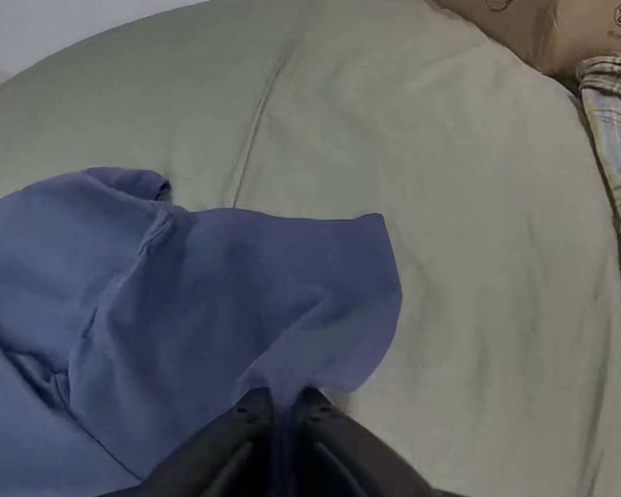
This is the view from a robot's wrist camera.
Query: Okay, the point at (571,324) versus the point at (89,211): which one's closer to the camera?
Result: the point at (571,324)
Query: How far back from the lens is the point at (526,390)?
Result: 14.6 cm
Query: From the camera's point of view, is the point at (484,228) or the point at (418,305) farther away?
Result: the point at (484,228)
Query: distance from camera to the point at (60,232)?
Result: 18.3 cm
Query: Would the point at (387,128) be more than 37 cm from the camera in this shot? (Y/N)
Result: N
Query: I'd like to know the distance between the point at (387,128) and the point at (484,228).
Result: 12.4 cm
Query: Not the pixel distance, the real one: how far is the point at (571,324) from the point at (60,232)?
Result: 34.2 cm
